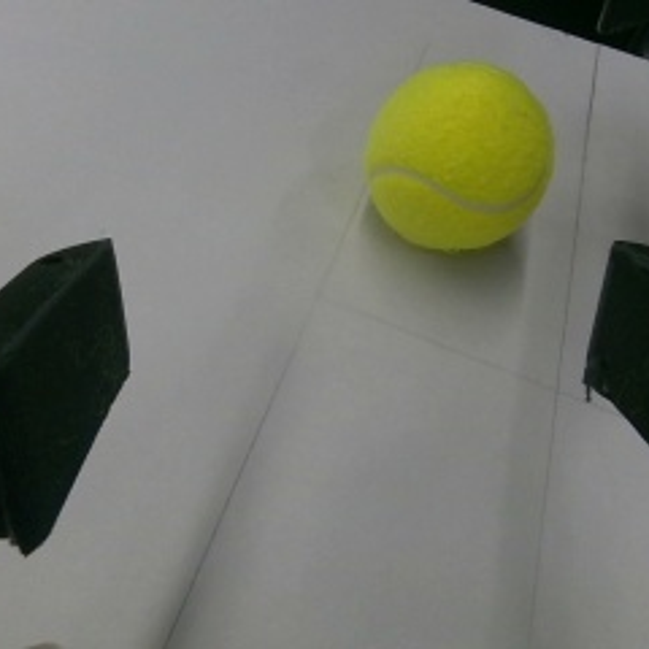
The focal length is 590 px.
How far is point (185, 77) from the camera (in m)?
0.267
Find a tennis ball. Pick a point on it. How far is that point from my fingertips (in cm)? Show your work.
Where the fingertips would meet: at (347, 299), depth: about 10.8 cm
Tennis ball: at (458, 147), depth: about 18.5 cm
Forward = object depth - fingertip depth = 18.5 - 10.8 = 7.7 cm
Right of the fingertips: about 3.9 cm
Down from the fingertips: about -5.2 cm
Straight-line distance = sqrt(forward^2 + right^2 + down^2) = sqrt(7.7^2 + 3.9^2 + (-5.2)^2) = 10.1 cm
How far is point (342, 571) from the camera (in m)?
0.164
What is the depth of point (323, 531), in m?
0.169
